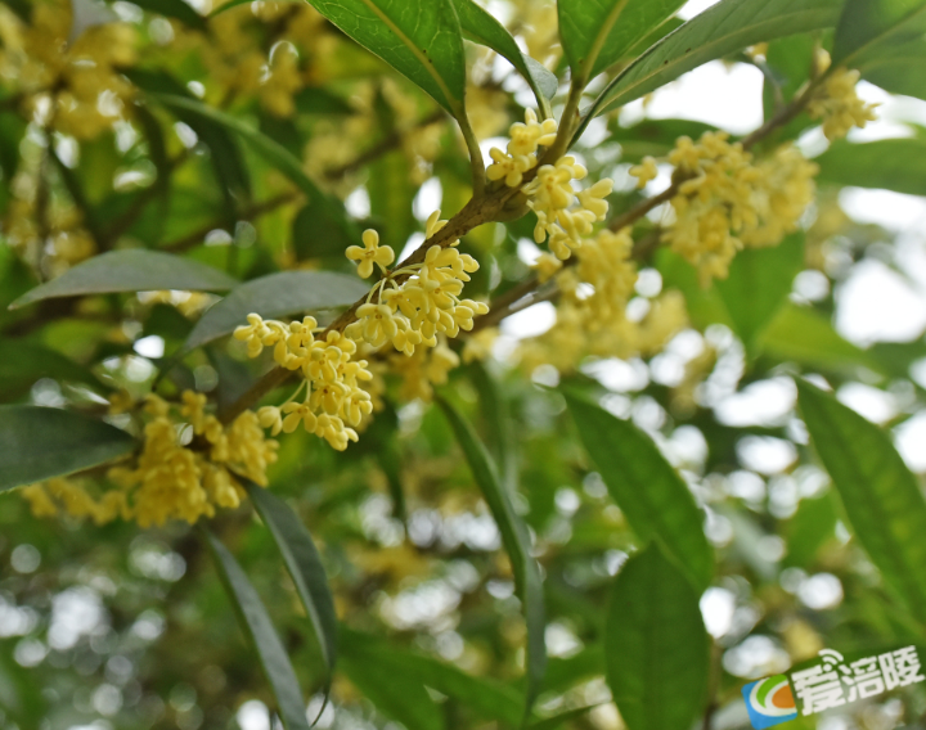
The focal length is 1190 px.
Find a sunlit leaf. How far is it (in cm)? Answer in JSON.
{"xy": [131, 276], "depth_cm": 24.3}
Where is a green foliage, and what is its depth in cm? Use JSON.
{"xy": [644, 489], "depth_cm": 32.0}
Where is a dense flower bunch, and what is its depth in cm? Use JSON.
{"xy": [172, 468], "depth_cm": 25.6}
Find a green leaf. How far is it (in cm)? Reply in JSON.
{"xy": [512, 545], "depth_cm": 27.4}
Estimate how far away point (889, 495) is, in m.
0.32
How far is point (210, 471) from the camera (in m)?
0.26
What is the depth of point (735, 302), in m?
0.37
